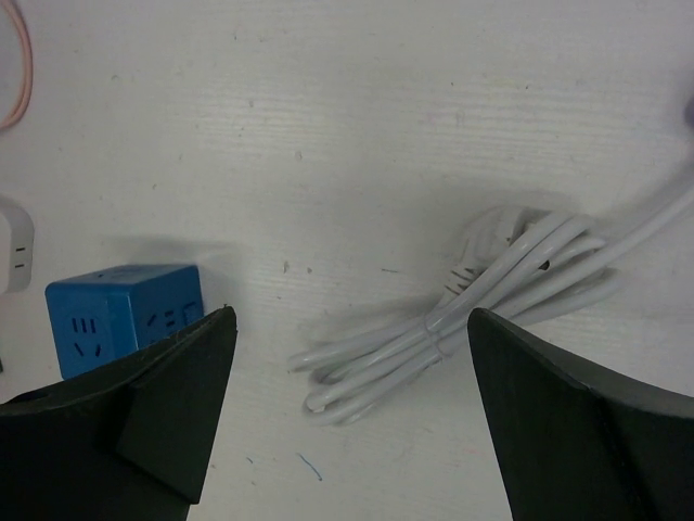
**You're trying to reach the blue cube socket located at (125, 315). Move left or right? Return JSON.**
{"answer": "left"}

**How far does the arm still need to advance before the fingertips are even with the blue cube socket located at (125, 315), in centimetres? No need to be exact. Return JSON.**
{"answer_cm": 4}

